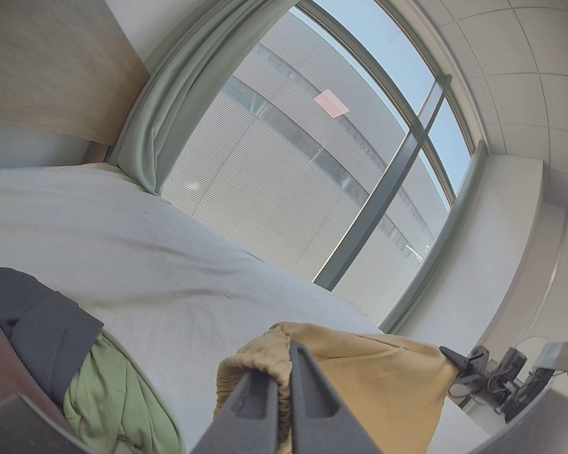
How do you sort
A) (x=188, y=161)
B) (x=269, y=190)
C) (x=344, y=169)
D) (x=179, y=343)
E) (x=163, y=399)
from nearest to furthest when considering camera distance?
(x=163, y=399), (x=179, y=343), (x=188, y=161), (x=269, y=190), (x=344, y=169)

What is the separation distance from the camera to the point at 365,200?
1.461 metres

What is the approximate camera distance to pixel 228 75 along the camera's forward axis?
770mm

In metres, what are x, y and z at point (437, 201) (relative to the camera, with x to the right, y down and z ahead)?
(1.641, -0.307, 1.736)

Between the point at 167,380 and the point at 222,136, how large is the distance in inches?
42.77

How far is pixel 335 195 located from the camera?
133.7 centimetres

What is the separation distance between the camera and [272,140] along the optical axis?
1.098 metres

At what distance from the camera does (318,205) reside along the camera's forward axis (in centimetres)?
130.5

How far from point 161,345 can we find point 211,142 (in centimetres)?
101.1

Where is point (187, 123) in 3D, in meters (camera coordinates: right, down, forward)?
(-0.449, -0.495, 0.791)

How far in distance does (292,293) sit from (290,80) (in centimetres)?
122.4

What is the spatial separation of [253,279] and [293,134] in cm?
90.7

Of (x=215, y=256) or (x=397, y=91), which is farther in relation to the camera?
(x=397, y=91)

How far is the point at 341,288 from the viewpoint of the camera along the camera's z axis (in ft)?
4.878

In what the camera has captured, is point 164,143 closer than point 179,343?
No

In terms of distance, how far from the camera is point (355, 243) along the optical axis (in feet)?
4.550

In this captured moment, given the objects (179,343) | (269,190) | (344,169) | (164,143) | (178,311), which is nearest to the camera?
(179,343)

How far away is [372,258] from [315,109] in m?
1.220

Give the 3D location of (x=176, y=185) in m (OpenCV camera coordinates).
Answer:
(-0.575, -0.229, 0.944)

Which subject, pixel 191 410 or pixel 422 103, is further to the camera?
pixel 422 103

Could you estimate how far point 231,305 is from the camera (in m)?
0.421

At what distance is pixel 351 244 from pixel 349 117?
0.930 m

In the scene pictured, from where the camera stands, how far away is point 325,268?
1.455 meters
